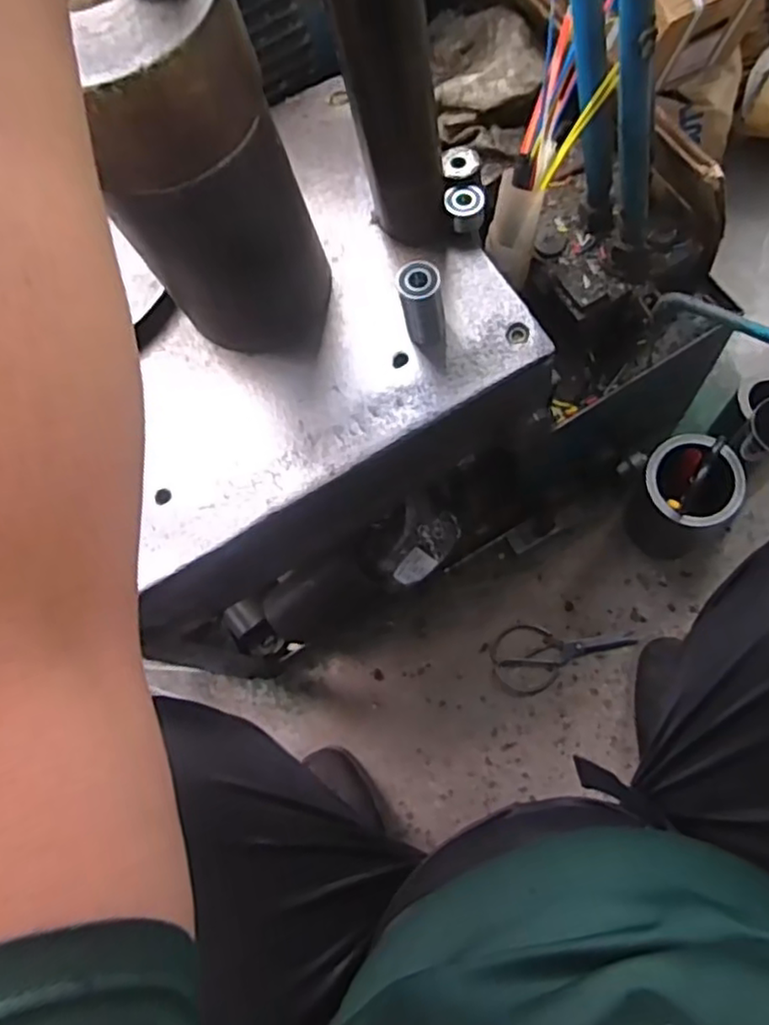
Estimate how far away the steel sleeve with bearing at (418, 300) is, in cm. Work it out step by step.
Opposite edges: (416, 260), (425, 351)
Actual size ≈ 7.4 cm
Size in the image = √((425 - 416)² + (351 - 260)²) = 91 px
Focal length ≈ 660 px
Distance = focal length · actual size / size in the image = 660 · 7.4 / 91 = 53.7 cm
